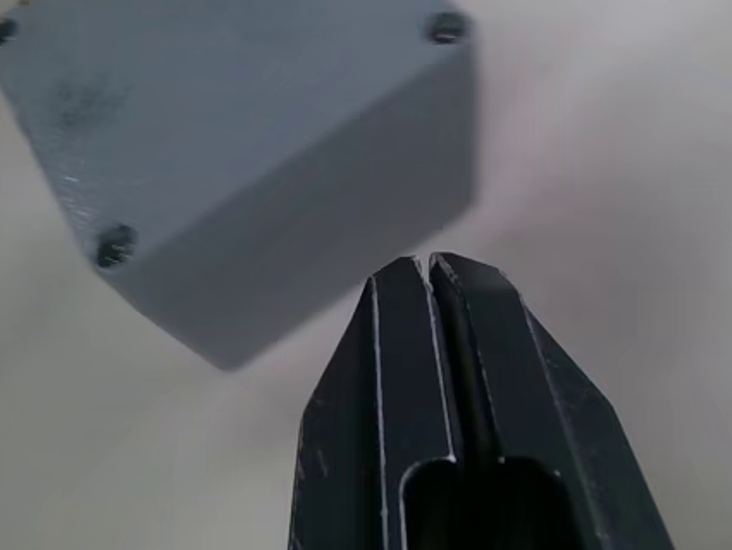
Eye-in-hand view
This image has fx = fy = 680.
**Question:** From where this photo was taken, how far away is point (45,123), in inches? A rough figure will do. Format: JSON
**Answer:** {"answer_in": 5}

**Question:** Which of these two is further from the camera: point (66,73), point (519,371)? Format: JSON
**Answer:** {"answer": "point (66,73)"}

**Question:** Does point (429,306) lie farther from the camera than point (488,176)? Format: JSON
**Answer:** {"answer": false}

